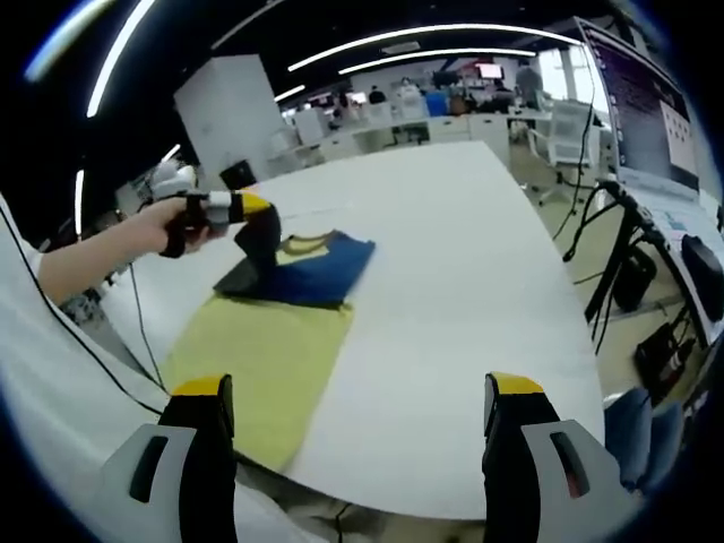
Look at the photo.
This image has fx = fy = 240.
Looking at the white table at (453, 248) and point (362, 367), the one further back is the white table at (453, 248).
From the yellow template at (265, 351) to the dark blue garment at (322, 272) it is 0.17 m.
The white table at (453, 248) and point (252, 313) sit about 0.36 m from each other.
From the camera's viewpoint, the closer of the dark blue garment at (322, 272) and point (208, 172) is the dark blue garment at (322, 272).
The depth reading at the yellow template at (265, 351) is 0.32 m.
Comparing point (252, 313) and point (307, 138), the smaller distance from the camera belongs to point (252, 313).
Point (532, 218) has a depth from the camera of 0.37 m.
